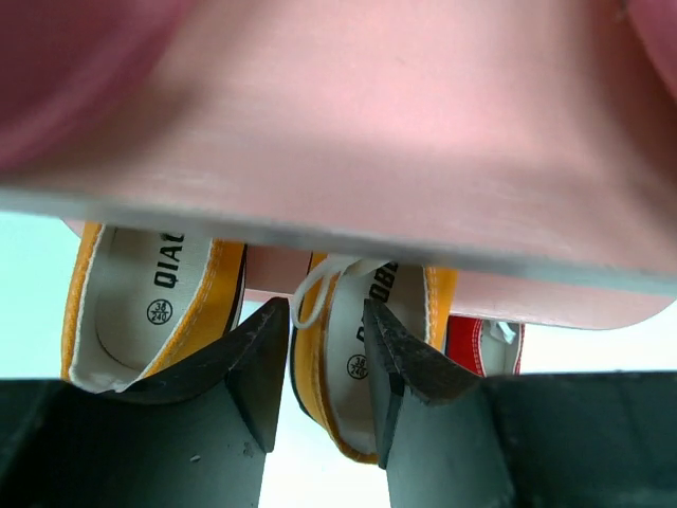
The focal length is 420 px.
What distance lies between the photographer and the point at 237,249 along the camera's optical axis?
16.2 cm

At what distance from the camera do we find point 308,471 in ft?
1.249

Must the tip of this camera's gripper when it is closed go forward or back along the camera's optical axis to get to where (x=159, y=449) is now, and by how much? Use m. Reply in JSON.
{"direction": "back", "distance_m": 0.104}

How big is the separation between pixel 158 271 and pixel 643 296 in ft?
0.864

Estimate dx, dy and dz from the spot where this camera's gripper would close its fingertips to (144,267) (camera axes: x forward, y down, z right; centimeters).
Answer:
(3.0, -1.3, -8.0)

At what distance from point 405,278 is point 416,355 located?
0.106 meters

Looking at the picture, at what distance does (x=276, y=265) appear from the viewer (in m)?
0.206

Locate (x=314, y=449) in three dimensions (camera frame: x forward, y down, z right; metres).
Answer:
(0.384, 0.176, -0.025)

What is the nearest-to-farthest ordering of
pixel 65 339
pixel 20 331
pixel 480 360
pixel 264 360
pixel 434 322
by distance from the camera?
1. pixel 264 360
2. pixel 65 339
3. pixel 434 322
4. pixel 480 360
5. pixel 20 331

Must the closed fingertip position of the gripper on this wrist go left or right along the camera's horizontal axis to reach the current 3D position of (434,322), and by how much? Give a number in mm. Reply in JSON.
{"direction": "right", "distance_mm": 42}

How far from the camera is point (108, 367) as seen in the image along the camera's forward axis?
0.159 meters

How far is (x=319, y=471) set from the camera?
0.382 m

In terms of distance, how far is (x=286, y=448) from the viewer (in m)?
0.380

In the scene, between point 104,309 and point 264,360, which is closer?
point 264,360

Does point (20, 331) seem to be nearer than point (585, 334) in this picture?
Yes

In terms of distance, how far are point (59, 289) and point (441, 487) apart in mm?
425

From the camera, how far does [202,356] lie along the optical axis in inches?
3.61

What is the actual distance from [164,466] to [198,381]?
29mm

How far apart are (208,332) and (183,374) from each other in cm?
8.0

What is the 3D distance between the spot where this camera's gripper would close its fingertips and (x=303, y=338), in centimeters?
2.3

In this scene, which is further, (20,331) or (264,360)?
(20,331)

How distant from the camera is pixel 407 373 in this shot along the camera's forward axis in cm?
8.2

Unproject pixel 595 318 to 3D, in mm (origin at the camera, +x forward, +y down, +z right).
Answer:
(233, 33, 144)

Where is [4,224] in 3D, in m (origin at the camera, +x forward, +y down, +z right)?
(0.370, -0.032, -0.305)

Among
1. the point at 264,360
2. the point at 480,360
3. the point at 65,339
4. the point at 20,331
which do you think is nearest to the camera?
the point at 264,360

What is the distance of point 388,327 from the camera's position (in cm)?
11.3

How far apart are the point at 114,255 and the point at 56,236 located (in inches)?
10.25
